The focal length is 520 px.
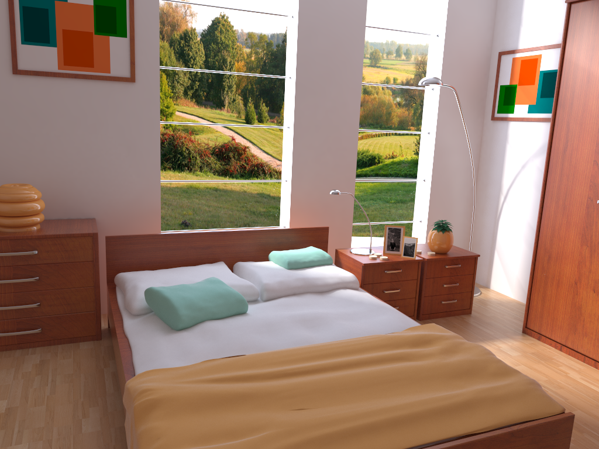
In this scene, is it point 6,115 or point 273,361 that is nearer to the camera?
point 273,361

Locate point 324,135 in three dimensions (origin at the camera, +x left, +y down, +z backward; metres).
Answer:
(-0.18, -0.62, -3.66)

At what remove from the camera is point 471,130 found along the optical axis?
4.15 meters

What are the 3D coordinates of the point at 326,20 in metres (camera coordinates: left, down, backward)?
(-0.18, -1.37, -3.50)

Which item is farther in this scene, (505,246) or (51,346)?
(505,246)

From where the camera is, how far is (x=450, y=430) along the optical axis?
1.66 m

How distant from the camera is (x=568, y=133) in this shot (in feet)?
9.66

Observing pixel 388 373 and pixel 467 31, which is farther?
pixel 467 31

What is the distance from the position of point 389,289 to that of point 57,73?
2.33m

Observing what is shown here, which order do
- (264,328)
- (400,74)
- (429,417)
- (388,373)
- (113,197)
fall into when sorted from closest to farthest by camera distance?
(429,417), (388,373), (264,328), (113,197), (400,74)

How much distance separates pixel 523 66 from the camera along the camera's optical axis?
3.79 metres

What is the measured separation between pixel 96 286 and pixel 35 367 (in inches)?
19.6

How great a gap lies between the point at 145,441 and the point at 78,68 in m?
2.25

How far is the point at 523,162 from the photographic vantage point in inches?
151

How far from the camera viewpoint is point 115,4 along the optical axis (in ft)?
9.76

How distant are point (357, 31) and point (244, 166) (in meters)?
2.36

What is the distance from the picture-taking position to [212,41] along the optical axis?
5.25 m

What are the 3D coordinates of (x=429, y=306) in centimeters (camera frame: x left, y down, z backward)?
(-86, 54, -343)

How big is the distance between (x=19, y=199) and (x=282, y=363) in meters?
1.68

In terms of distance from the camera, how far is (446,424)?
5.54 feet

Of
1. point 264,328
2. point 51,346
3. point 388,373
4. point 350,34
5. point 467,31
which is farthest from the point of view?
point 467,31

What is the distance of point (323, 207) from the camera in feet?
12.3

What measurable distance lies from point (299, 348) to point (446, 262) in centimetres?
163
